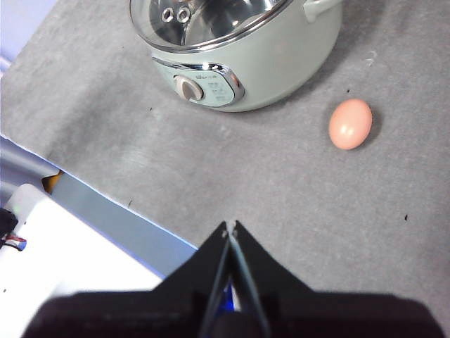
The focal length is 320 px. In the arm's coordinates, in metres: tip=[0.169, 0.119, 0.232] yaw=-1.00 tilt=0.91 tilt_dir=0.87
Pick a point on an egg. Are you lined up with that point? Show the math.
Egg: pixel (351, 124)
Spot straight below the gripper: (306, 291)
Offset right in the picture ~ 0.070 m
Offset up in the picture ~ 0.158 m
Picture right, in the arm's axes = (cos(yaw), sin(yaw)) = (cos(-1.00), sin(-1.00)) = (0.540, -0.841)
Picture up, in the arm's axes = (-sin(yaw), cos(yaw)) = (0.841, 0.540)
Move = offset right * picture right + offset up * picture up = 0.070 * (0.540, -0.841) + 0.158 * (0.841, 0.540) = (0.171, 0.026) m
Goal = tip + move = (0.169, 0.119) + (0.171, 0.026) = (0.340, 0.145) m
Distance to move = sqrt(0.171**2 + 0.026**2) = 0.173 m
Lined up (within 0.02 m)? 0.173 >= 0.02, so no
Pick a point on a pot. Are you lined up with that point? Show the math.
Pot: pixel (267, 63)
Spot straight below the gripper: (306, 291)
Offset right in the picture ~ -0.003 m
Offset up in the picture ~ 0.219 m
Picture right, in the arm's axes = (cos(yaw), sin(yaw)) = (cos(-1.00), sin(-1.00)) = (0.540, -0.841)
Picture up, in the arm's axes = (-sin(yaw), cos(yaw)) = (0.841, 0.540)
Move = offset right * picture right + offset up * picture up = -0.003 * (0.540, -0.841) + 0.219 * (0.841, 0.540) = (0.183, 0.121) m
Goal = tip + move = (0.169, 0.119) + (0.183, 0.121) = (0.352, 0.240) m
Distance to move = sqrt(0.183**2 + 0.121**2) = 0.219 m
Lined up (within 0.02 m)? 0.219 >= 0.02, so no
